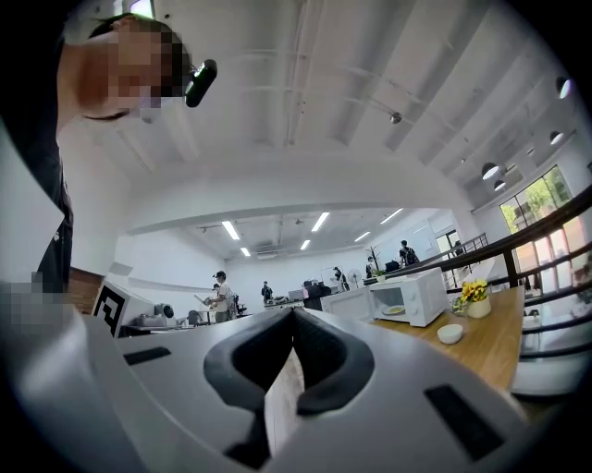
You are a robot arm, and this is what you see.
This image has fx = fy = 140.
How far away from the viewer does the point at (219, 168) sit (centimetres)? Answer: Its depth is about 185.9 centimetres.
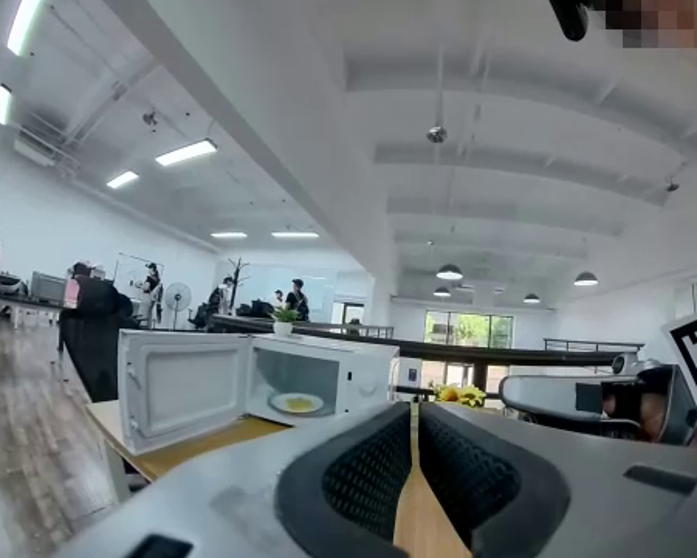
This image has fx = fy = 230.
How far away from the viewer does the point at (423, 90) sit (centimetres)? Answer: Its depth is about 204.8 centimetres.
